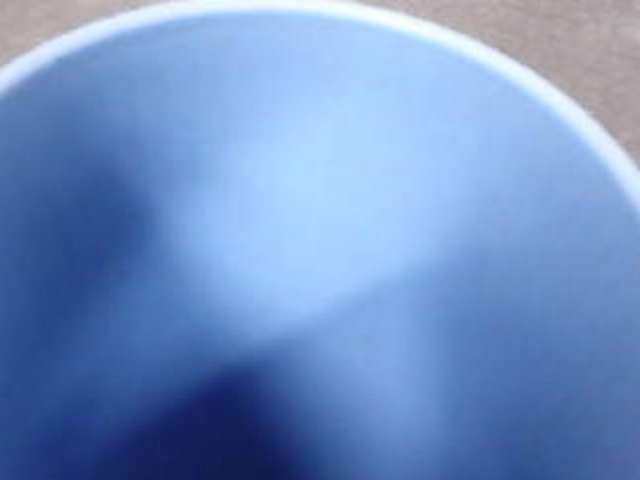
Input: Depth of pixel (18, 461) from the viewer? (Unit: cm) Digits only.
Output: 10.0
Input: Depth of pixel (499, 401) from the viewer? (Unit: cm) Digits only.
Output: 10.7
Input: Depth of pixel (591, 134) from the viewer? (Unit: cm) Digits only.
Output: 8.7
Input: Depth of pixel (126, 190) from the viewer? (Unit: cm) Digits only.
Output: 10.4
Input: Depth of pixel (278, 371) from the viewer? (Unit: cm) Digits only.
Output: 13.2
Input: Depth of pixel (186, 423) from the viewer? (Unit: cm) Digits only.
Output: 13.5
